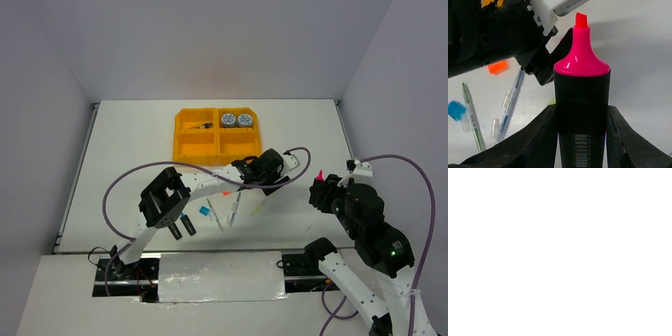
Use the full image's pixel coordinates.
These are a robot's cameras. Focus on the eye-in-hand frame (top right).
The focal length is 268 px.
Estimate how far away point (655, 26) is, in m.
0.416
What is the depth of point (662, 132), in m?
0.380
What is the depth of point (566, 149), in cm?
14.7
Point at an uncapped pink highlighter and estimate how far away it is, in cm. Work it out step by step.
Position in the image: (581, 87)
Edges: (555, 97), (608, 97)
Span in the image = 608 - 555 = 53 px
Real span ~ 2.6 cm
Distance from the camera = focal length * real span / span in the image = 268 * 2.6 / 53 = 13.1 cm
